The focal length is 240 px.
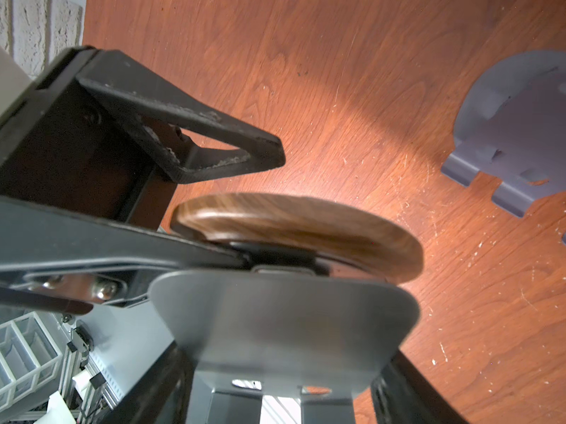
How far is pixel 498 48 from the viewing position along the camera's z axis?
17.2 centimetres

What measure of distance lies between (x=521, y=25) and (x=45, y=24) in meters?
0.654

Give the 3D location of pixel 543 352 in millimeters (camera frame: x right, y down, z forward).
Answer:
(217, 109, 201)

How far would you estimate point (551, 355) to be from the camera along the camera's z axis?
7.83 inches

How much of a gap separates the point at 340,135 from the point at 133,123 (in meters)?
0.185

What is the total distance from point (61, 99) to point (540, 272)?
12.29 inches

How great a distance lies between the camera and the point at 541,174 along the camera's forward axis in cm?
14.4

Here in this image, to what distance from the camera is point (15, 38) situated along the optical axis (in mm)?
392

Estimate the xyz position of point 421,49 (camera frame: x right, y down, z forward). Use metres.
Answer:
(0.113, -0.124, 0.192)

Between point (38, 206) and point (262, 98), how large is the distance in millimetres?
235

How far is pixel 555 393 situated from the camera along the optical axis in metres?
0.204

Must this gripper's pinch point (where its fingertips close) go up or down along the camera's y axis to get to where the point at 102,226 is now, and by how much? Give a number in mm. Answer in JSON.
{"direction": "up", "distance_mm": 45}

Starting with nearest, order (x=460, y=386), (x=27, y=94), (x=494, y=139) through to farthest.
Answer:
(x=27, y=94), (x=494, y=139), (x=460, y=386)

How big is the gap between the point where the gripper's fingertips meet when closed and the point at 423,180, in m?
0.186

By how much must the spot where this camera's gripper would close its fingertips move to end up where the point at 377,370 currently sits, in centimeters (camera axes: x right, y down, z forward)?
(3.0, -0.2, -2.0)

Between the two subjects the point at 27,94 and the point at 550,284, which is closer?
the point at 27,94

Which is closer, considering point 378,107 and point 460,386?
point 378,107

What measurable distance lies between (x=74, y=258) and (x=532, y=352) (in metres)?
0.320

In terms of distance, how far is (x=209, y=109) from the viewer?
3.57 inches

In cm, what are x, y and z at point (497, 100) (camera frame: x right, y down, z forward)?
(16.2, -7.8, 17.8)

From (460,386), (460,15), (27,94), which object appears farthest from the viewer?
(460,386)

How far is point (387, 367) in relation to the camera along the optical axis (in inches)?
3.10

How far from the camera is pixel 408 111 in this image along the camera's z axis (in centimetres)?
20.5

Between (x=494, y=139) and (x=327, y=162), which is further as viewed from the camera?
(x=327, y=162)

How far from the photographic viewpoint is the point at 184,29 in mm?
293

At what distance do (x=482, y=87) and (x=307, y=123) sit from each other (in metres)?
0.144

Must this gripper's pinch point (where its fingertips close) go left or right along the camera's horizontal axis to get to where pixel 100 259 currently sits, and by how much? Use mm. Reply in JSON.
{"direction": "left", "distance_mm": 53}
